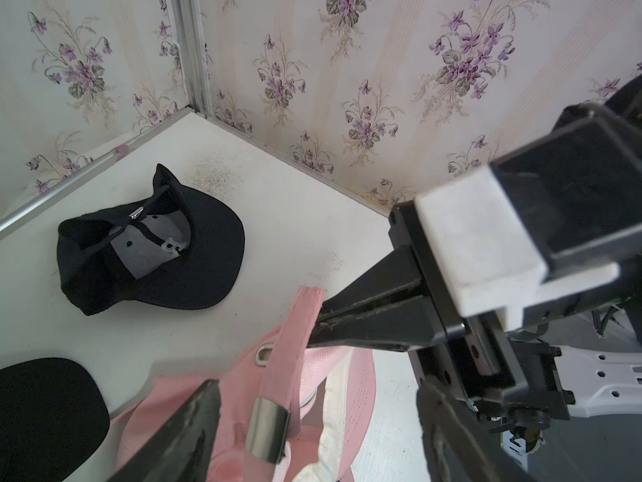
Which vertical edge of the frame is not the closest one to the black cap at column 156, row 250, left or right?
right
To shrink the gap between the black cap at column 156, row 250 and the metal buckle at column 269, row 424, which way in the picture should the black cap at column 156, row 250 be slid, right or left?
right
If someone said the black cap at column 156, row 250 is nearer the camera than the metal buckle, would they be right or wrong?
wrong
Scanning this photo from bottom to top, which of the black cap at column 156, row 250 or the metal buckle do you reach last?
the black cap
If a sonar at the camera pinged, whose echo would come back first, the metal buckle or the black cap at column 156, row 250?
the metal buckle
